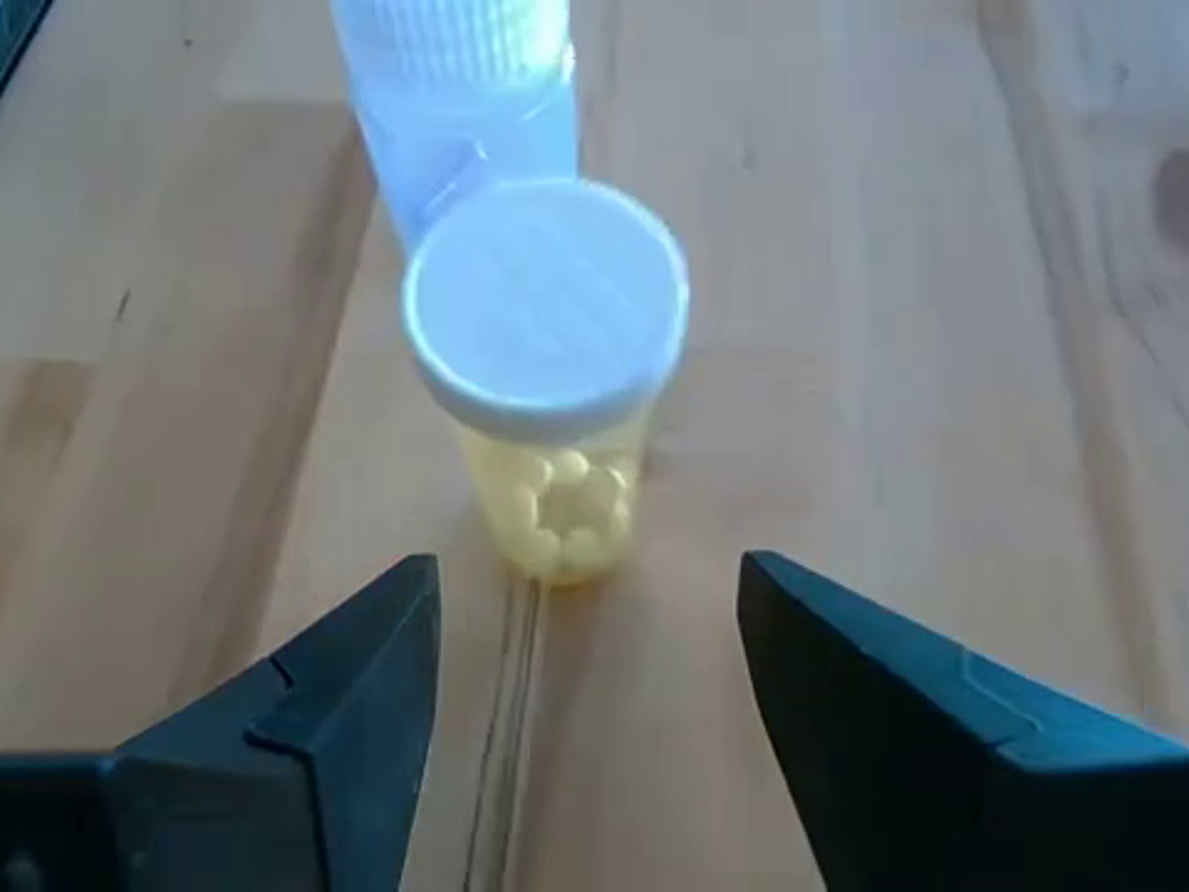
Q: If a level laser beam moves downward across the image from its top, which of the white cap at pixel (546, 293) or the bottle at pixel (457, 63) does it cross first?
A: the bottle
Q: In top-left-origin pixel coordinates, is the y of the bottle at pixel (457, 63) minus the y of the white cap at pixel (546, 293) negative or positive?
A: negative
